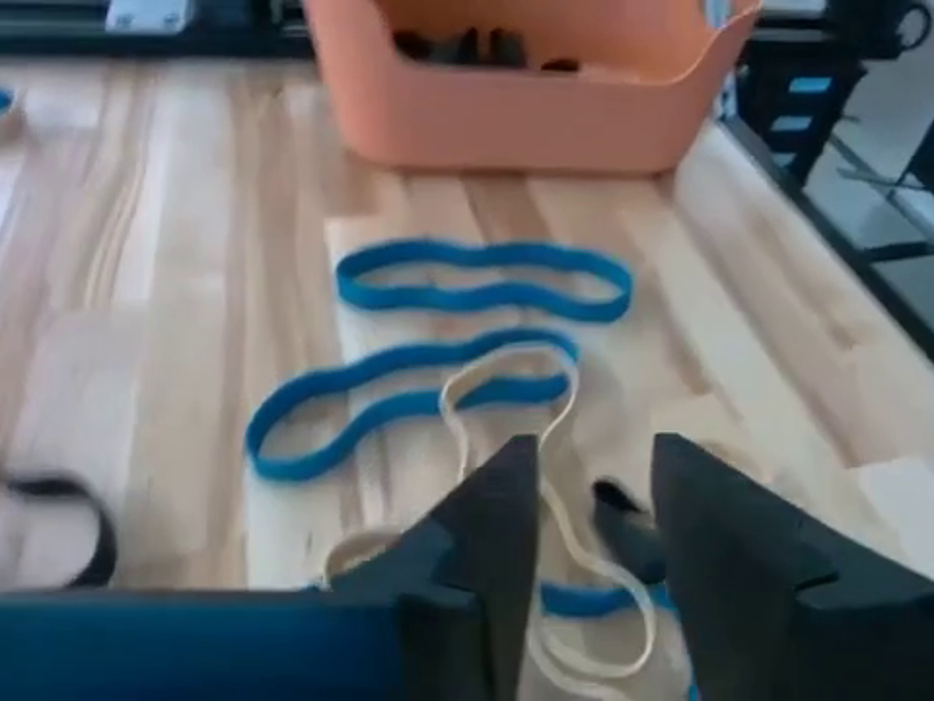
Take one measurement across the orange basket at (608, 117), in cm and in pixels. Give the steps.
Physical size ≈ 23.9 cm
Edge pixels: (327, 86), (718, 86)
Size in the image = 718 - 327 = 391 px
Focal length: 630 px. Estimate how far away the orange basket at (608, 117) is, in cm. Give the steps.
Distance from the camera = focal length * physical size / size in the image = 630 * 23.9 / 391 = 38.5 cm
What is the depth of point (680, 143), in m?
0.423
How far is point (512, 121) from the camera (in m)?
0.383
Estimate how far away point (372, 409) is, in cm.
27.2
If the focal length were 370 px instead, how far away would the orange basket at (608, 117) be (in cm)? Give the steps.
Distance from the camera = focal length * physical size / size in the image = 370 * 23.9 / 391 = 22.6 cm
